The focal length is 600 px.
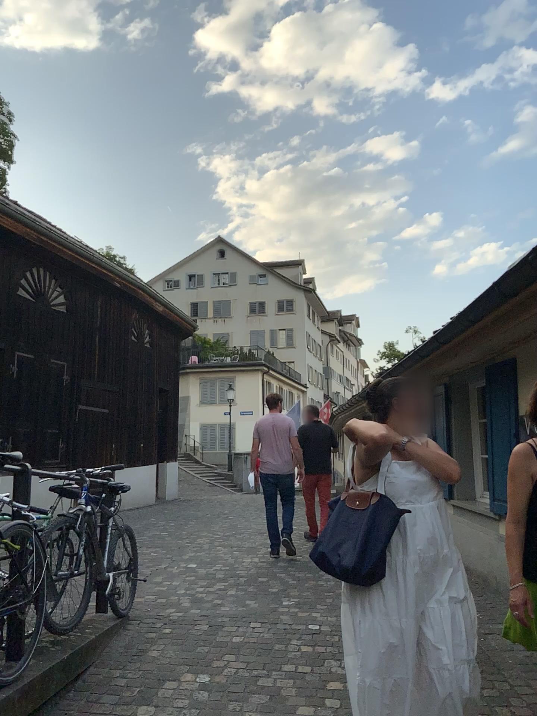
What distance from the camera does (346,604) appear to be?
232cm

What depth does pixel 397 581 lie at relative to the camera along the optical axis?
7.46 feet

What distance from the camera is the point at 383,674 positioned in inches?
87.8

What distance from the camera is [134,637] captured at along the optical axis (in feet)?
13.3

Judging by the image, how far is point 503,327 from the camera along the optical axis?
4.57 m

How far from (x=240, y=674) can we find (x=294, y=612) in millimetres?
1071

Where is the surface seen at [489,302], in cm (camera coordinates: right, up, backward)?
(155, 38, -422)

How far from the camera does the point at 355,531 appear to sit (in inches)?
90.4

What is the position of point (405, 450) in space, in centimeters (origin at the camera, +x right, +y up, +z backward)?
(55, -38, -240)

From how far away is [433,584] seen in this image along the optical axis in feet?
7.66

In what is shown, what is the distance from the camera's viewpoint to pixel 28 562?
298cm

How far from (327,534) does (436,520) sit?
44cm

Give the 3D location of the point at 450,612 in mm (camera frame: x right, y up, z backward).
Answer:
(695, -987, -2301)

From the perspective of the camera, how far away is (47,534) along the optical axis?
3.35 metres

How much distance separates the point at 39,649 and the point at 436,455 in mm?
2332
